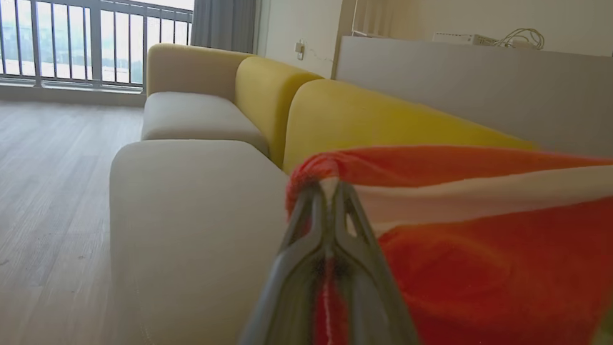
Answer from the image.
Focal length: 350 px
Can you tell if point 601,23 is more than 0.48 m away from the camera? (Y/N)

Y.

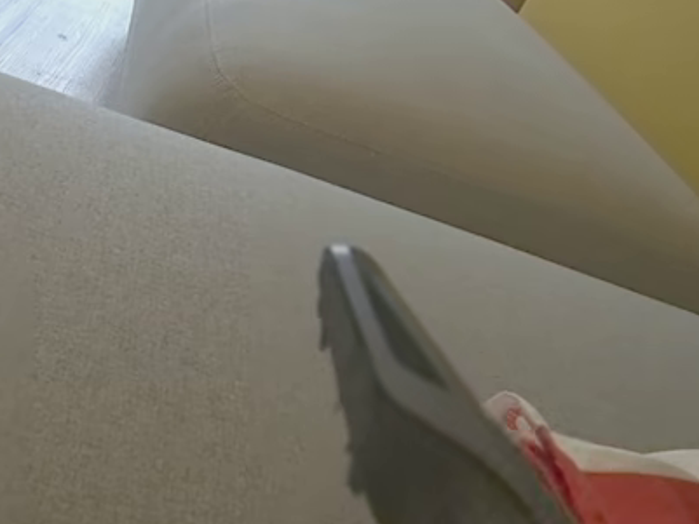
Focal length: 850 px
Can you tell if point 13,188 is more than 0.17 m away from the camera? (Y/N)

Y.

